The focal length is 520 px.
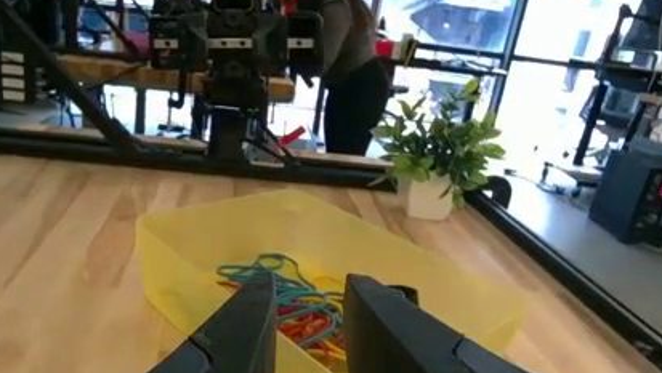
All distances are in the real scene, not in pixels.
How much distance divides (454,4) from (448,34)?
244 mm

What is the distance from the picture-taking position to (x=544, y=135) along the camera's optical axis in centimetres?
474.9

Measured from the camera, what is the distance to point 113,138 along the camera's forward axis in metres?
0.71

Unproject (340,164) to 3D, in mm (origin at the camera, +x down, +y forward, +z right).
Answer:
(-35, 833, 13)

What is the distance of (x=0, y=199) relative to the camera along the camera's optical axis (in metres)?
0.54

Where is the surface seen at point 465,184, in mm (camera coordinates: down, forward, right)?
(-1, 668, 163)

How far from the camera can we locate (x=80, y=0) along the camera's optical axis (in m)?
2.11

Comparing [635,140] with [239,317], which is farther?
[635,140]

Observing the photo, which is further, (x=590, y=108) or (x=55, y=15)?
(x=590, y=108)

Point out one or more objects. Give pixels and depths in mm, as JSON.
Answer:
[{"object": "bin", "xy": [441, 293], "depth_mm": 432}]

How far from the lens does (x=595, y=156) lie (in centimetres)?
445.1

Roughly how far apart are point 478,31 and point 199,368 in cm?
489.8

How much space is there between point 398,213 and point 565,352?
0.30 m

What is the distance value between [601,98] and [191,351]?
4796 mm

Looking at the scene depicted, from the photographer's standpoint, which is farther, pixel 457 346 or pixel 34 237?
pixel 34 237

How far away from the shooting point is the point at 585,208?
4.00 m

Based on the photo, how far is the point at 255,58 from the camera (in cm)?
54.0

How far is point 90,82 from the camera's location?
1.66 metres
